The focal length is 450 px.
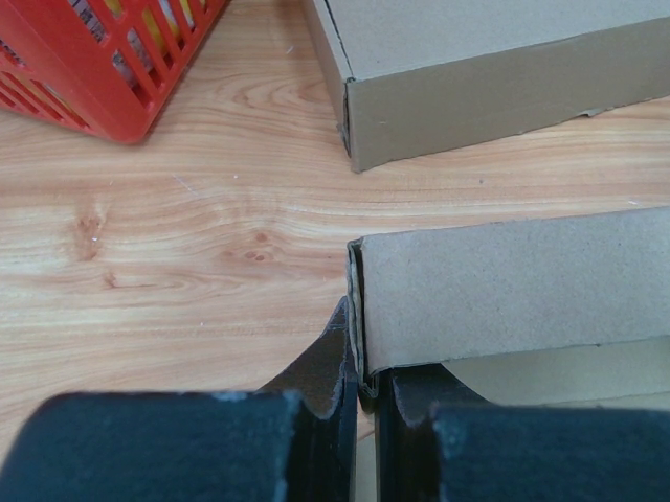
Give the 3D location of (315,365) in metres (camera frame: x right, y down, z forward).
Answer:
(-0.004, 0.023, 0.092)

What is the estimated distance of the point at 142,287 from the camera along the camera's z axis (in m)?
0.23

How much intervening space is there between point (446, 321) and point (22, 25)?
18.3cm

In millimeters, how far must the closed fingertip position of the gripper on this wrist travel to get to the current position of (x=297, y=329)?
80

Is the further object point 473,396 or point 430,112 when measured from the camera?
point 430,112

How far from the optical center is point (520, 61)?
0.21 meters

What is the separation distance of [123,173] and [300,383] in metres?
0.22

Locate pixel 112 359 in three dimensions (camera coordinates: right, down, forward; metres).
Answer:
(-0.105, 0.051, 0.222)

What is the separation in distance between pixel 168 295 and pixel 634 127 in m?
0.28

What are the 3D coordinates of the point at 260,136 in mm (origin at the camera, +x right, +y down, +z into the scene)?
(-42, -66, 265)

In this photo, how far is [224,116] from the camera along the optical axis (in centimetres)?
27.1

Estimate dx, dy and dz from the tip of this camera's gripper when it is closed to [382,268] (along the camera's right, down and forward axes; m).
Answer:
(-0.001, -0.015, -0.057)

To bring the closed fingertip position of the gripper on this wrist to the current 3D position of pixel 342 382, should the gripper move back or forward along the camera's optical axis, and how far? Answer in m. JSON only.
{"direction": "back", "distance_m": 0.065}

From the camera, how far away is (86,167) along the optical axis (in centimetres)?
26.4

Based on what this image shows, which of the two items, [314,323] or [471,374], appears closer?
[471,374]

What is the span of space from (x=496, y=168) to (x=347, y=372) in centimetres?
19.4

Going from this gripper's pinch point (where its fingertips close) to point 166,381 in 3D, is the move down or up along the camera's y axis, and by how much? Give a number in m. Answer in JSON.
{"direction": "down", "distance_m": 0.042}

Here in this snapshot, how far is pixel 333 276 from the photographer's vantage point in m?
0.23

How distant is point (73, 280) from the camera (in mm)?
239

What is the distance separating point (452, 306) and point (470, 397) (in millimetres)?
19

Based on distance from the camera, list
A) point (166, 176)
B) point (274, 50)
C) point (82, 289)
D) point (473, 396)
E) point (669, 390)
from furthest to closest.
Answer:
point (274, 50)
point (166, 176)
point (82, 289)
point (669, 390)
point (473, 396)

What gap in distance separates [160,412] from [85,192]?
25.9cm

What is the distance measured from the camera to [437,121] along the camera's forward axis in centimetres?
23.0

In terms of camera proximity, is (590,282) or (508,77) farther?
(508,77)

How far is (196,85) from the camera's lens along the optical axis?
0.922 ft

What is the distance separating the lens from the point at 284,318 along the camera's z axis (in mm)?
224

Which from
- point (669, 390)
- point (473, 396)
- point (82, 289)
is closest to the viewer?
point (473, 396)
